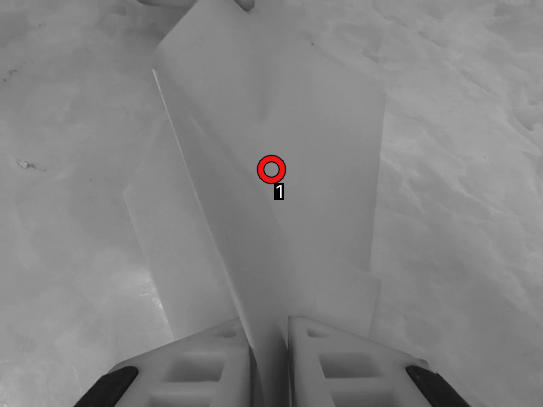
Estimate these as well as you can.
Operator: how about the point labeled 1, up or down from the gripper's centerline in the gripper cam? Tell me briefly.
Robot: It's up.
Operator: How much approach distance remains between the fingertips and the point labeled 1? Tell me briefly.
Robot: Still 2.6 inches.
